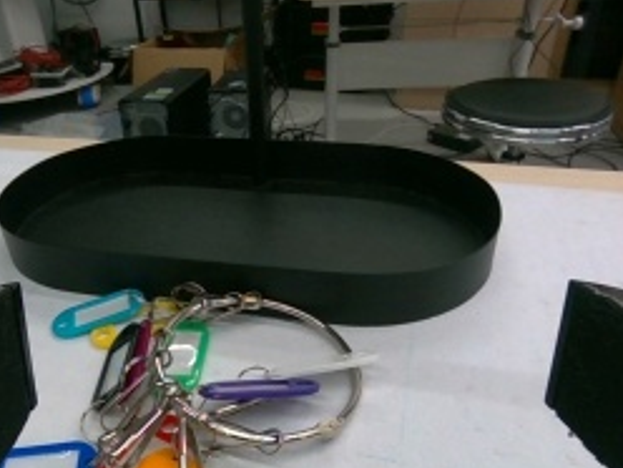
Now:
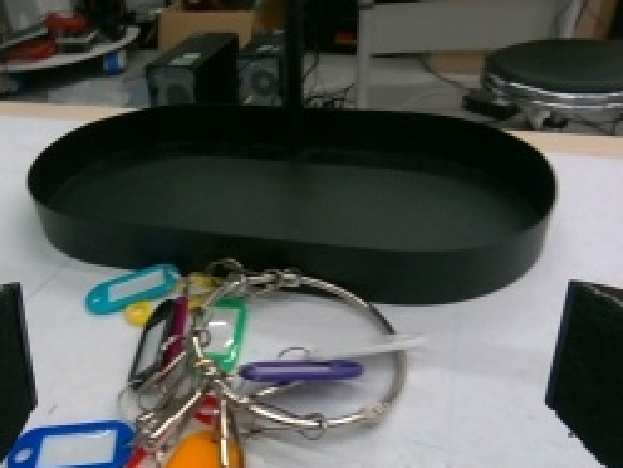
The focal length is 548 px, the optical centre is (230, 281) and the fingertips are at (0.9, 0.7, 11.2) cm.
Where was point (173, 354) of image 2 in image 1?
[136, 374]
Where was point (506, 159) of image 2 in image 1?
[457, 188]
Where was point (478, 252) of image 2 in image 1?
[431, 274]
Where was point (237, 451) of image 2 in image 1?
out of view
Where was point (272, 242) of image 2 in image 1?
[235, 267]
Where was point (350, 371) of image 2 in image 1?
[307, 388]
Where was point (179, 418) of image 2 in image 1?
[141, 437]
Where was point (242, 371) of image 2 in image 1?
[202, 390]
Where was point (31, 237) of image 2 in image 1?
out of view
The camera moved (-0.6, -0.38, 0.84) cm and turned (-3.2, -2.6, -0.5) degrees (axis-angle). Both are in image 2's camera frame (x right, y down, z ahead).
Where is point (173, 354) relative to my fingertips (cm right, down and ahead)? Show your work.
In image 1: (136, 374)
Lens distortion: small
With the camera's turn undone = (136, 374) rotated by (3.2, 2.6, 0.5) degrees = (161, 342)
Parallax in x = 161 - 173 = -12 px
Pixels from centre = 161 - 230 = -69 px
Depth = (focal length * move right - pixels from centre * move ahead) / parallax = (548 * (-0.6) - (-69) * 0.84) / (-12) = (-328.8 - (-57.96)) / (-12) = -270.84 / (-12) = 22.6 cm
Right of the camera = (x - centre x) * depth / focal length = (173 - 230) * 22.6 / 548 = -2.4 cm
Down from the camera = (y - centre y) * depth / focal length = (354 - 281) * 22.6 / 548 = 3.0 cm
Offset = (right, down, depth) - fingertips = (-2.4, 3.0, 22.6) - (0.9, 0.7, 11.2) = (-3.3, 2.3, 11.4) cm
Between the fingers? no
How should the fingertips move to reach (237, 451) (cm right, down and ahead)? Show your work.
In image 1: out of view, so can't triangulate
Depth ~ 18.9 cm
Right of the camera = (x - centre x) * depth / focal length = (237 - 230) * 18.9 / 548 = 0.2 cm
Down from the camera = (y - centre y) * depth / focal length = (451 - 281) * 18.9 / 548 = 5.9 cm
Offset = (right, down, depth) - fingertips = (0.2, 5.9, 18.9) - (0.9, 0.7, 11.2) = (-0.7, 5.2, 7.7) cm
Between the fingers? no
